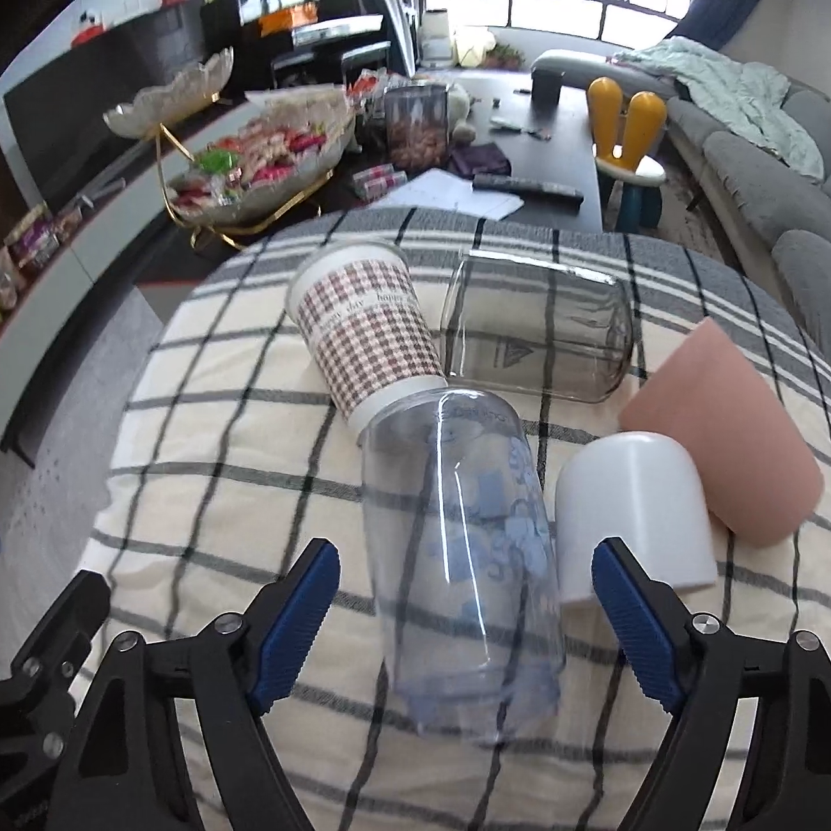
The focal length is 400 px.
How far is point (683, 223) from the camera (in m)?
1.178
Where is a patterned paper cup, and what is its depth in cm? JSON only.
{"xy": [369, 333], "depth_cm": 16.7}
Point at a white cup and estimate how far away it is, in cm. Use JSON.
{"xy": [635, 512], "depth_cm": 12.7}
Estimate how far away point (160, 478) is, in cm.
19.2
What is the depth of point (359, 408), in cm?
16.5
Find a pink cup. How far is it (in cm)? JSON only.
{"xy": [727, 442], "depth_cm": 14.2}
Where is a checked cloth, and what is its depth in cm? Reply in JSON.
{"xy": [235, 486], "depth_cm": 19.2}
